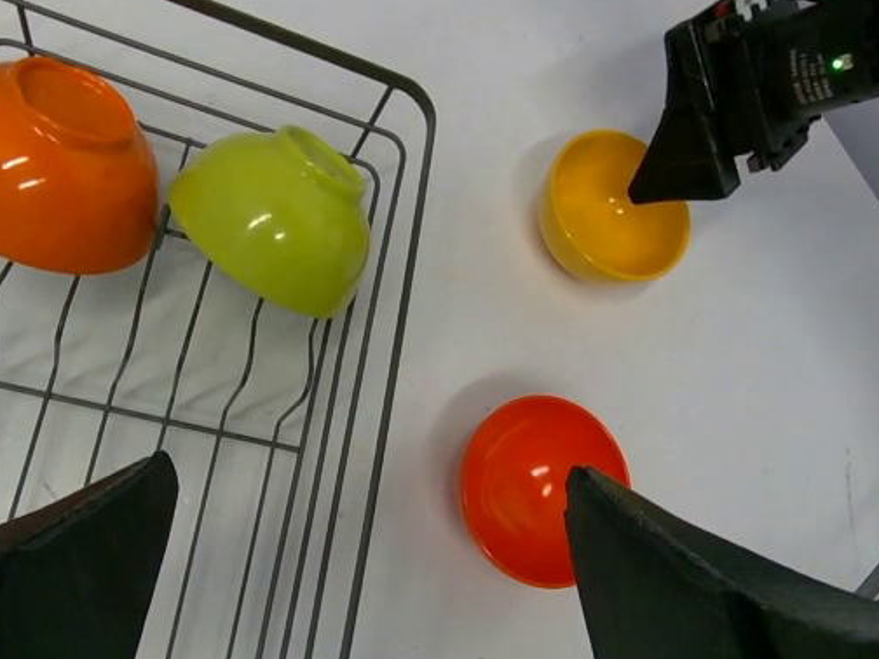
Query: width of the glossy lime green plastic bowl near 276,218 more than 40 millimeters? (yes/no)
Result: Yes
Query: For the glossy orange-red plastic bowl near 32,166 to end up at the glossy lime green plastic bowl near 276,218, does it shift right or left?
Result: Right
